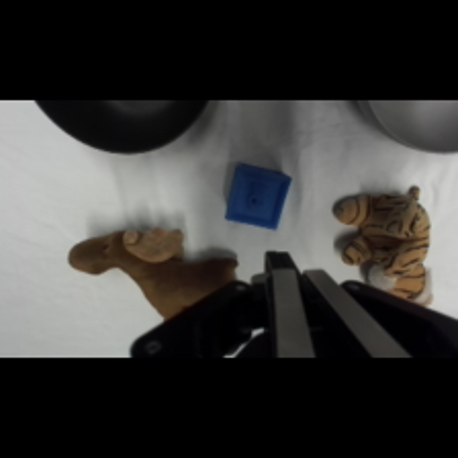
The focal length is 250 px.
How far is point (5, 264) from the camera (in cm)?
33.4
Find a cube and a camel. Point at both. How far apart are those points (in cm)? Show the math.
Cube: at (256, 195), depth ~ 25.1 cm
Camel: at (154, 260), depth ~ 26.3 cm
Gap across the image ~ 12.7 cm
Depth gap = 26.3 - 25.1 = 1.2 cm
Distance = sqrt(gap across the image**2 + depth gap**2) = sqrt(12.7**2 + 1.2**2) = 12.8 cm
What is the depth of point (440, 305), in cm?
34.3
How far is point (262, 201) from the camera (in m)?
0.253
